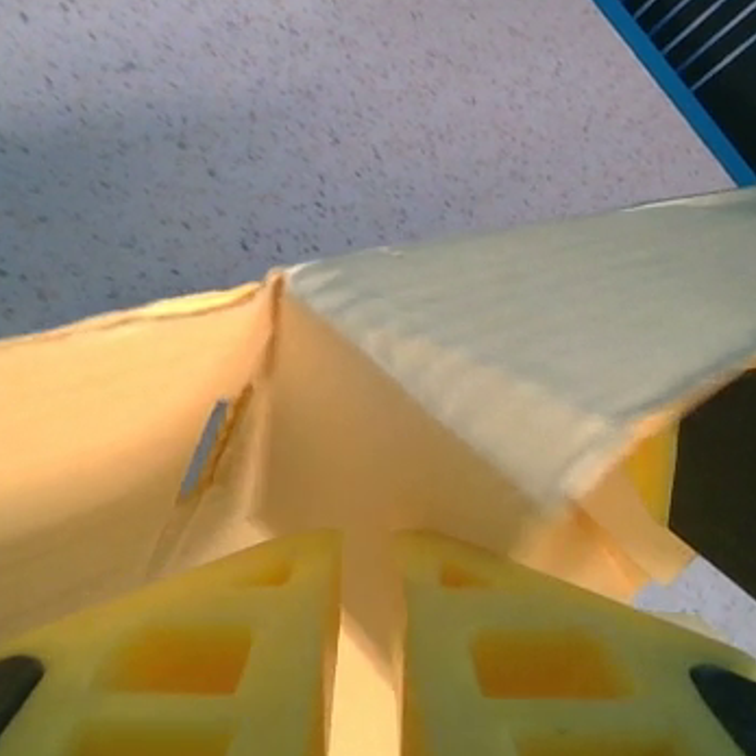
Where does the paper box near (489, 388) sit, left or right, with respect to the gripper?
Right.
